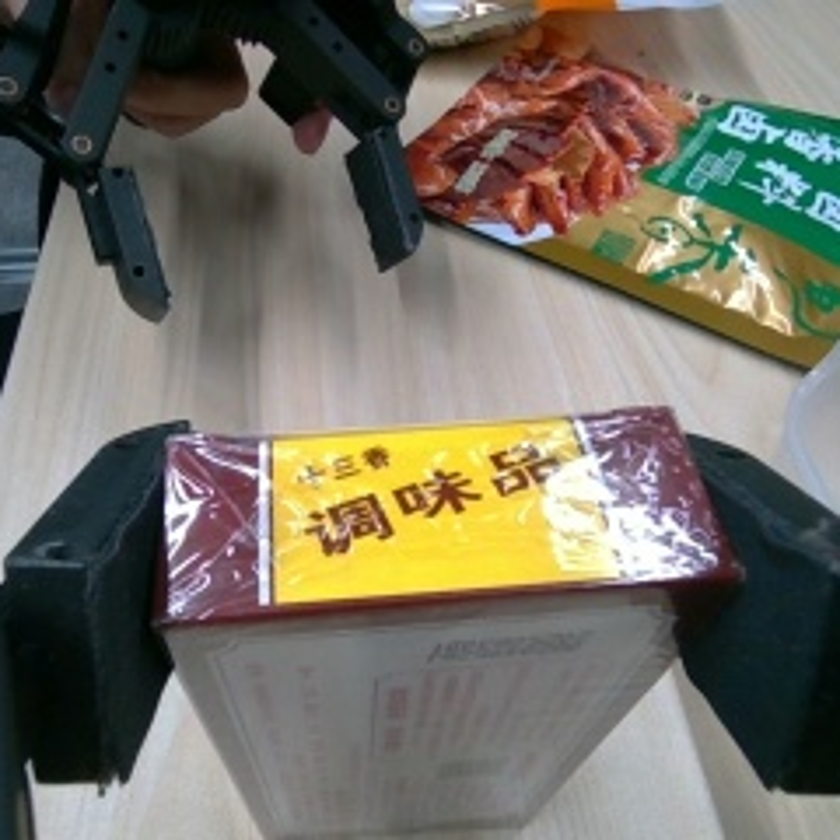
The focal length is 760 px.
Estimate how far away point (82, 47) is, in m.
0.21
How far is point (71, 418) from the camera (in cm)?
24.6
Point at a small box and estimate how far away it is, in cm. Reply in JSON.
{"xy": [432, 582], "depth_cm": 6.4}
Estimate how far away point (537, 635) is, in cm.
7.1
